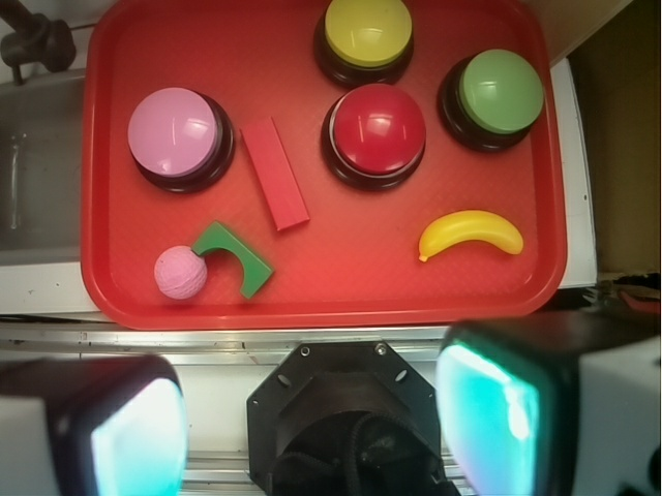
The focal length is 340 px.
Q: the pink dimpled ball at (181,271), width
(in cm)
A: ~3.8 cm
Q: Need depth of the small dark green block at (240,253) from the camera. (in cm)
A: ~25.8 cm
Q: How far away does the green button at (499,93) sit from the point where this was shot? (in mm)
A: ~264 mm
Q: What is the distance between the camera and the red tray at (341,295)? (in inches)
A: ~11.2 in
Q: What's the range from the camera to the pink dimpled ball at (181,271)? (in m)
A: ~0.251 m
